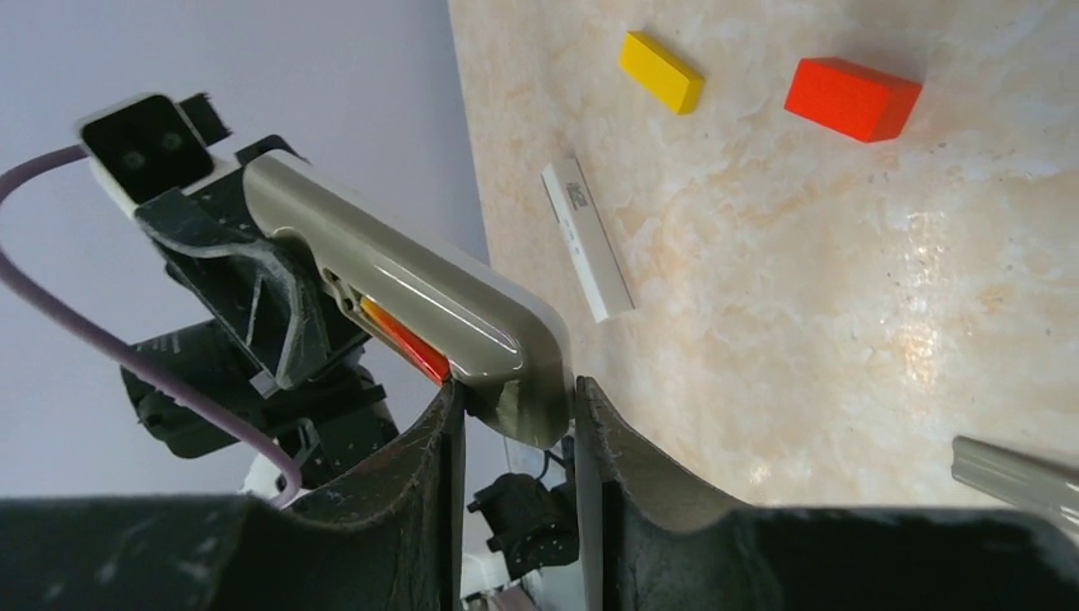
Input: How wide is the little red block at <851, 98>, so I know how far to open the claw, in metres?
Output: Around 0.031 m, I'd say.
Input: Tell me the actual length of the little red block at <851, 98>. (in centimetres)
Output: Around 5.4 cm long.
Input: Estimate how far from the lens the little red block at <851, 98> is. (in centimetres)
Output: I'd estimate 25.2 cm.
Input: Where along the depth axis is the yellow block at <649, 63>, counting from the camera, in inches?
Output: Approximately 14.9 in.
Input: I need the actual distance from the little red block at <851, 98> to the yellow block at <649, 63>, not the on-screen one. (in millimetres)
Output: Somewhere around 161 mm.
